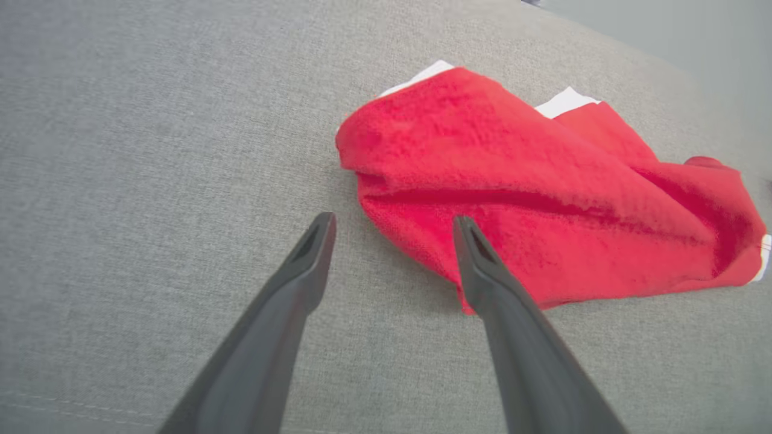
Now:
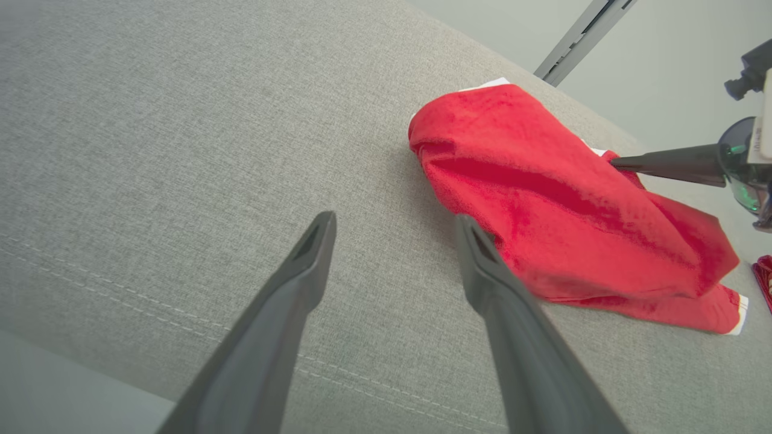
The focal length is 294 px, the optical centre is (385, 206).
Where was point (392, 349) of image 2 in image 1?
[366, 403]
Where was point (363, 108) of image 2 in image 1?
[289, 116]
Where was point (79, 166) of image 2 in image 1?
out of view
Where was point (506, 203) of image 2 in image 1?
hidden
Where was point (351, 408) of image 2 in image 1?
out of view
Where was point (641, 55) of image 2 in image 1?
out of view
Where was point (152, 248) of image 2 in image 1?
[80, 360]
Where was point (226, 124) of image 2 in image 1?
[122, 189]
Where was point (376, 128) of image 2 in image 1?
[308, 139]
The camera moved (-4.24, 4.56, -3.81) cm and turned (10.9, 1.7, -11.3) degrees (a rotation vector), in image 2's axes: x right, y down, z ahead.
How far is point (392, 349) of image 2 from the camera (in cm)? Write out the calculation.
Same point in image 1: (366, 403)
Lens distortion: small
With the camera's turn undone = (366, 403) rotated by (-10.9, -1.7, 11.3) degrees = (302, 488)
Shift in y = 488 - 349 = 139 px
Pixels from centre = 488 - 206 = 282 px
Depth = (focal length * move down - pixels from centre * move ahead) / shift = (294 * 4.56 - 282 * (-3.81)) / 139 = (1340.64 - (-1074.42)) / 139 = 2415.06 / 139 = 17.4 cm
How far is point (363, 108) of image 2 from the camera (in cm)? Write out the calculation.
Same point in image 1: (289, 116)
Lens distortion: small
With the camera's turn undone = (289, 116) rotated by (-10.9, -1.7, 11.3) degrees = (297, 157)
Shift in x = 297 - 363 = -66 px
Pixels from centre = 297 - 385 = -88 px
Depth = (focal length * move right - pixels from centre * move ahead) / shift = (294 * (-4.24) - (-88) * (-3.81)) / (-66) = (-1246.56 - 335.28) / (-66) = -1581.84 / (-66) = 24.0 cm
